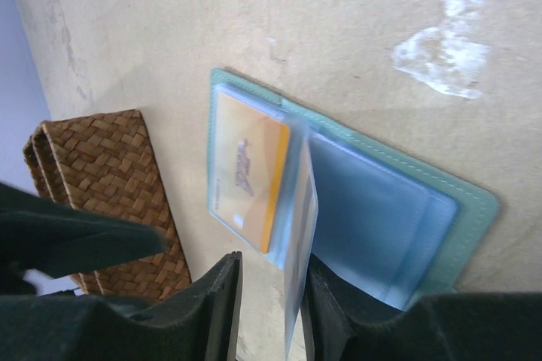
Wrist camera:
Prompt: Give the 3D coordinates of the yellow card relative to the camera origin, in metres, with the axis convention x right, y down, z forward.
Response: (-0.012, -0.026, 0.173)

